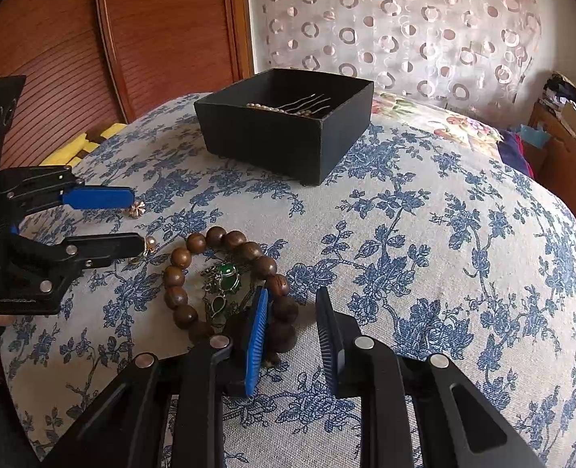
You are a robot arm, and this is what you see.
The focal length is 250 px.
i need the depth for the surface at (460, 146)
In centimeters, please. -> The surface at (460, 146) sits about 22.7cm away.
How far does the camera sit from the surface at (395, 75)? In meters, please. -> I'd say 1.530m.
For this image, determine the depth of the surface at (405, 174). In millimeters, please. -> Roughly 195mm from the viewpoint.
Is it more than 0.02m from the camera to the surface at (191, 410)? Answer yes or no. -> Yes.
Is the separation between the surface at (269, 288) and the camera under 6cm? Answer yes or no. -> No.
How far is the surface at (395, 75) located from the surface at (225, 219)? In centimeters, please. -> That's roughly 203.8cm.
